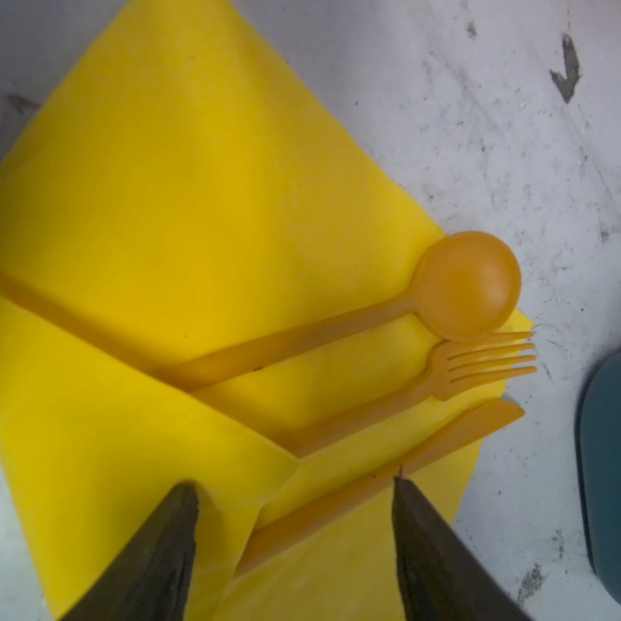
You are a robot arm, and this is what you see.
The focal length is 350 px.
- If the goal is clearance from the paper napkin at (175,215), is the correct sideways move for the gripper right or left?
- Right.
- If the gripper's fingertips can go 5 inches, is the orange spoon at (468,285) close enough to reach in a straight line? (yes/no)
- Yes.
